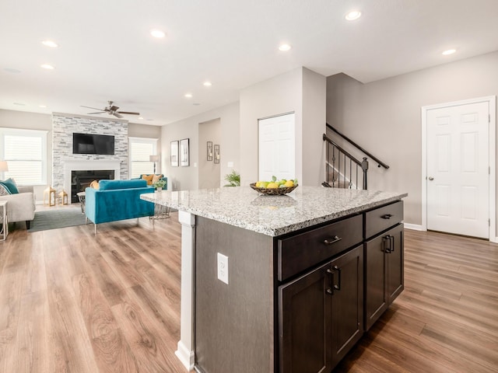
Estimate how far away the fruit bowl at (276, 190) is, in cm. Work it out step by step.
Edges: (249, 185), (297, 187)
True size ≈ 33.0 cm
Size in pixels = √((297 - 249)² + (187 - 185)²) = 48 px
Focal length ≈ 260 px
Depth = focal length · true size / size in pixels = 260 · 33.0 / 48 = 178.8 cm
